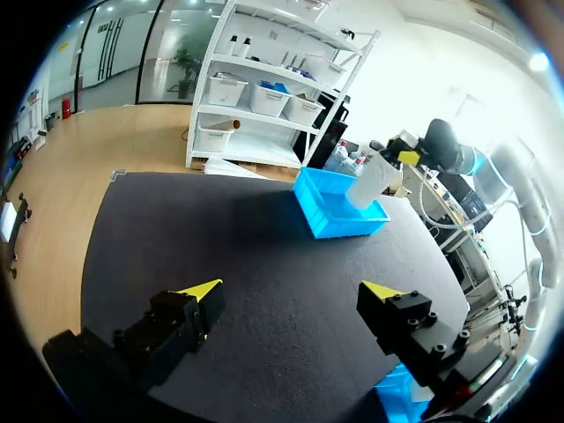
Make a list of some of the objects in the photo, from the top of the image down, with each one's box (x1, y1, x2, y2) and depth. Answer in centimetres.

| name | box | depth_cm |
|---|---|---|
| white metal shelf | [212, 54, 339, 97] | 105.8 |
| white storage bin | [302, 55, 345, 88] | 114.7 |
| white storage bin | [209, 77, 249, 107] | 106.7 |
| white storage bin | [250, 83, 292, 117] | 120.3 |
| white storage bin | [284, 96, 325, 126] | 135.4 |
| white metal shelf | [198, 96, 319, 135] | 120.7 |
| cardboard tube | [206, 120, 241, 130] | 130.1 |
| white storage bin | [195, 122, 234, 152] | 131.9 |
| white metal shelf | [192, 131, 301, 169] | 162.0 |
| plastic bottle | [323, 141, 348, 172] | 194.3 |
| plastic bottle | [342, 157, 363, 177] | 180.9 |
| blue plastic bin | [293, 167, 390, 239] | 51.5 |

